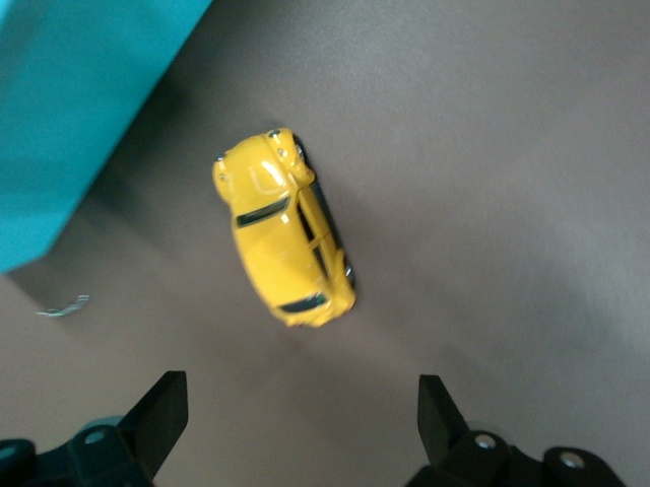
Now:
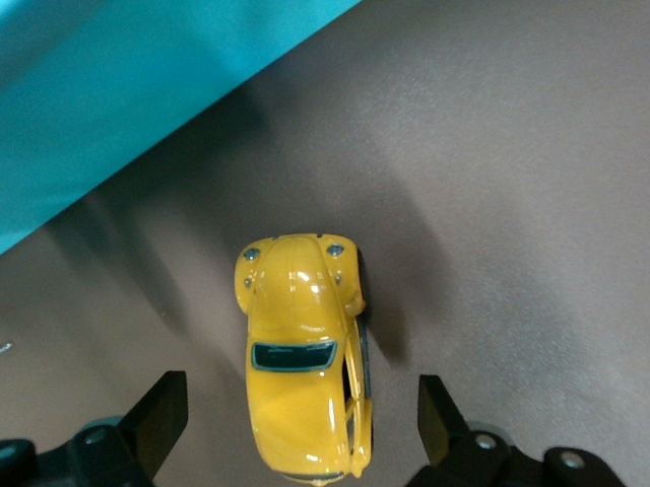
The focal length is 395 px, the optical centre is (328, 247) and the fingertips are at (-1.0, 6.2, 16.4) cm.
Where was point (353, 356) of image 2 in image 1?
[310, 206]
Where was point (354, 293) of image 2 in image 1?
[297, 160]
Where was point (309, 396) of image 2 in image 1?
[278, 233]
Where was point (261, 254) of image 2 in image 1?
[226, 155]
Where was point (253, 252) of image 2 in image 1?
[221, 156]
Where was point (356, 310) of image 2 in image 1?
[305, 176]
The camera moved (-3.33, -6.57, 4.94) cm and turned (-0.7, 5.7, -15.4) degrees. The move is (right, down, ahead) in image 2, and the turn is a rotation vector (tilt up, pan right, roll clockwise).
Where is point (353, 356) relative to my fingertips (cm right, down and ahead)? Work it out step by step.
In image 1: (310, 206)
Lens distortion: small
With the camera's turn undone = (310, 206) rotated by (0.7, -5.7, 15.4) degrees = (283, 192)
Shift in y = 192 − 356 = -164 px
Pixels from centre = 192 − 247 = -55 px
Depth = (focal length × move down − pixels from centre × move ahead) ÷ shift = (395 × (-6.57) − (-55) × 4.94) ÷ (-164) = (-2595.15 − (-271.7)) ÷ (-164) = -2323.45 ÷ (-164) = 14.2 cm
Right of the camera = (x − centre x) × depth ÷ focal length = (353 − 328) × 14.2 ÷ 395 = 0.9 cm
Down from the camera = (y − centre y) × depth ÷ focal length = (356 − 247) × 14.2 ÷ 395 = 3.9 cm
From the fingertips = (right, down, depth) − fingertips = (0.9, 3.9, 14.2) − (-1.0, 6.2, 16.4) = (1.9, -2.3, -2.2) cm
Would the fingertips close on that exact spot? no
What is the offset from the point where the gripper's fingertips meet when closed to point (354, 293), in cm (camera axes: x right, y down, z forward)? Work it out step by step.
In image 1: (297, 160)
Lens distortion: small
With the camera's turn undone = (297, 160) rotated by (0.7, -5.7, 15.4) degrees = (283, 144)
Shift in y = 144 − 293 = -149 px
Pixels from centre = 144 − 247 = -103 px
Depth = (focal length × move down − pixels from centre × move ahead) ÷ shift = (395 × (-6.57) − (-103) × 4.94) ÷ (-149) = (-2595.15 − (-508.82)) ÷ (-149) = -2086.33 ÷ (-149) = 14.0 cm
Right of the camera = (x − centre x) × depth ÷ focal length = (354 − 328) × 14.0 ÷ 395 = 0.9 cm
Down from the camera = (y − centre y) × depth ÷ focal length = (293 − 247) × 14.0 ÷ 395 = 1.6 cm
From the fingertips = (right, down, depth) − fingertips = (0.9, 1.6, 14.0) − (-1.0, 6.2, 16.4) = (1.9, -4.6, -2.4) cm
Would the fingertips close on that exact spot? no
